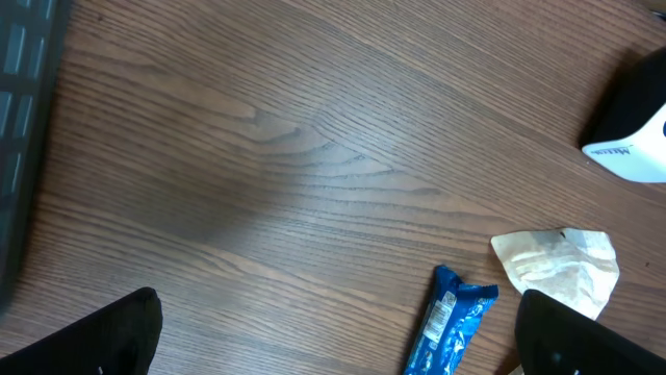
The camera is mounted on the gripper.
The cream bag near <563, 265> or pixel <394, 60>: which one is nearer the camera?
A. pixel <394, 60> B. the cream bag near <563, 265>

A.

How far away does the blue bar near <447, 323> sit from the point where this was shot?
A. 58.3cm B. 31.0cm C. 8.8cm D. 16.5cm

B.

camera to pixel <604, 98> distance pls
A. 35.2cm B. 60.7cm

A.

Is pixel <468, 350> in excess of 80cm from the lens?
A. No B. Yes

A.

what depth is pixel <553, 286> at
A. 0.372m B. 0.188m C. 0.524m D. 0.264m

A.

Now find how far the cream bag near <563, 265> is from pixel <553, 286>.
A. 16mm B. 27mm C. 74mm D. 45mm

B.

